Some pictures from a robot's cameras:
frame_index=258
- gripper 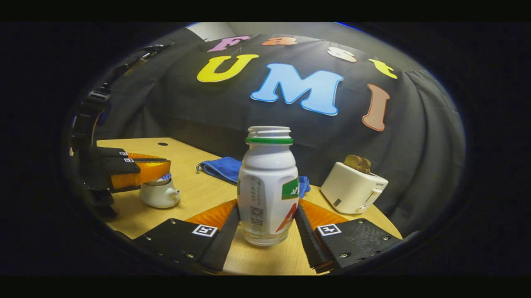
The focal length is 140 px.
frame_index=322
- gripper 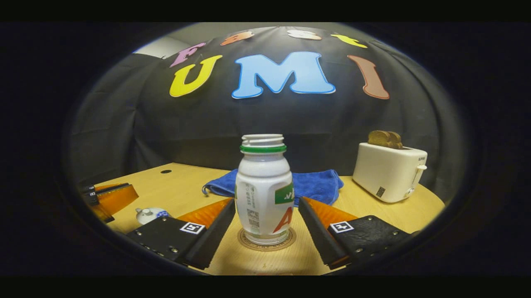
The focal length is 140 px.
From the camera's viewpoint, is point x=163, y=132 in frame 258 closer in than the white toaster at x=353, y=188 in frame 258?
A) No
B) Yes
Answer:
A
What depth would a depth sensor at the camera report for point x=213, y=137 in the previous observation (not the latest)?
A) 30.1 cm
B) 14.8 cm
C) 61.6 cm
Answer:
C
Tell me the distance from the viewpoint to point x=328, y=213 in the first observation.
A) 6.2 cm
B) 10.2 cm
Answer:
B
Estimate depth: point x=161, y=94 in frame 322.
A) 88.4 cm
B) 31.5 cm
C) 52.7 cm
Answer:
C
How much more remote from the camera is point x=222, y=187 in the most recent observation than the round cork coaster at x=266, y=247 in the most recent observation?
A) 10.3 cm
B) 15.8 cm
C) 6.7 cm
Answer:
B
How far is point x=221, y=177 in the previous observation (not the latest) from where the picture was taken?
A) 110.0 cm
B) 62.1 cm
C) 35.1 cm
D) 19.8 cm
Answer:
C
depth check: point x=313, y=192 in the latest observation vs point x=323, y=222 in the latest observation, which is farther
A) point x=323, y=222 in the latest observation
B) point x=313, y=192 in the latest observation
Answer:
B
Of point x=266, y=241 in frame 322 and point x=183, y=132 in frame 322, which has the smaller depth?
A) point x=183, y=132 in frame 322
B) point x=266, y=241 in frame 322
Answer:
B
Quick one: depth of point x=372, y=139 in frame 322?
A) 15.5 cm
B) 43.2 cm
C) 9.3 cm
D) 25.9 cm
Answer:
D
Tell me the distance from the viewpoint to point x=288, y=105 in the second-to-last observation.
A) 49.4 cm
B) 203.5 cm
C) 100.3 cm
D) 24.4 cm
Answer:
A
